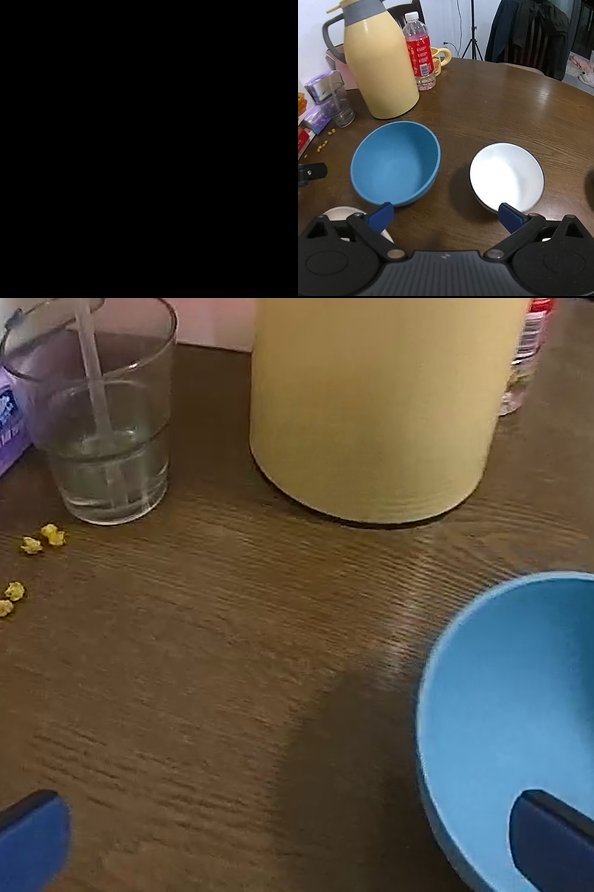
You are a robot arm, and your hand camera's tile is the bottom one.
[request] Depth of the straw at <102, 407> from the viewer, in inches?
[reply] Approximately 11.6 in.
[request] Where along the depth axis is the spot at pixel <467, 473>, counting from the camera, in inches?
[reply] I'd say 14.5 in.
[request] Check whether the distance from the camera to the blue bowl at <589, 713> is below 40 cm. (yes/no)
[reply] yes
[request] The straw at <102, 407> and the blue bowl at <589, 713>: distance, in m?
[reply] approx 0.258 m
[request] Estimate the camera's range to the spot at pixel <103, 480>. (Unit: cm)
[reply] I'd say 33.7 cm.
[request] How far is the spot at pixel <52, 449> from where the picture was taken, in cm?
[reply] The spot at pixel <52, 449> sits about 31.6 cm away.
